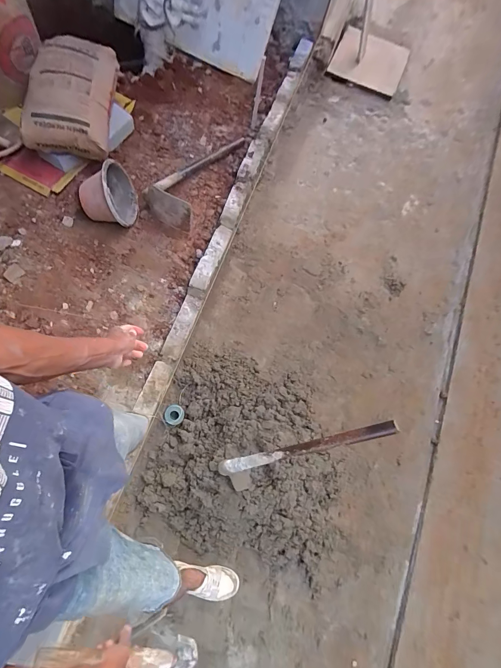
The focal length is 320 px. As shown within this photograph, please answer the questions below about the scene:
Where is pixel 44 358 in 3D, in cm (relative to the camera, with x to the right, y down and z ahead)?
(-29.7, 3.7, 42.4)

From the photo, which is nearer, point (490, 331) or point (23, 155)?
point (23, 155)

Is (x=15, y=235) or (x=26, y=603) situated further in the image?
(x=15, y=235)

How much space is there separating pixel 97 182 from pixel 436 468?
2.00m

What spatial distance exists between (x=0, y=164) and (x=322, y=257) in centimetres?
163.7

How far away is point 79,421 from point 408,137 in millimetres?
2461

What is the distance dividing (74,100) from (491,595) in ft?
8.94

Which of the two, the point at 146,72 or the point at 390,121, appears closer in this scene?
the point at 146,72

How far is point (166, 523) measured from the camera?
3.951ft

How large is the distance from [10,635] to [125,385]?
1082 millimetres

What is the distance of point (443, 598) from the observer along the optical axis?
1.40 metres

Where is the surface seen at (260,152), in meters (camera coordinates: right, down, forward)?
(0.020, -0.874, 1.778)

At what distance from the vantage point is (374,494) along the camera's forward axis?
4.900 feet

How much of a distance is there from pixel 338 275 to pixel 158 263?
0.94 m

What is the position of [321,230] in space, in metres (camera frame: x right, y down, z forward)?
(0.358, -0.541, 1.962)

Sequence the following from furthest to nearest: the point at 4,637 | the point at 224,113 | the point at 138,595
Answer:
the point at 224,113, the point at 138,595, the point at 4,637

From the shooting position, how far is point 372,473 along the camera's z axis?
59.98 inches

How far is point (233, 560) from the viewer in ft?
3.95

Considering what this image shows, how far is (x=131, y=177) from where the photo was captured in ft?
5.26

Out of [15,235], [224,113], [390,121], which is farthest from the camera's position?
[390,121]

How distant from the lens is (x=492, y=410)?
1775 mm

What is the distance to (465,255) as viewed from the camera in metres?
2.05

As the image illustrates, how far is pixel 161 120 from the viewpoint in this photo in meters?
1.70
